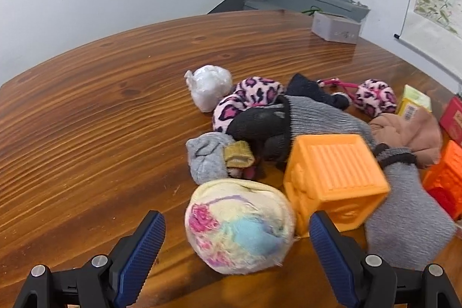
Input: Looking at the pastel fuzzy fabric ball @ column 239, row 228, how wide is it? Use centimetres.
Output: 6.2 centimetres
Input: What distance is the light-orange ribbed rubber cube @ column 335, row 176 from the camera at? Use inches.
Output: 5.2 inches
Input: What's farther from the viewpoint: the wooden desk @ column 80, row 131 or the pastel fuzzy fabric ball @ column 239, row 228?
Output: the wooden desk
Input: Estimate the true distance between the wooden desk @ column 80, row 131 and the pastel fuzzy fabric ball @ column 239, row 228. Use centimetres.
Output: 22.5 centimetres
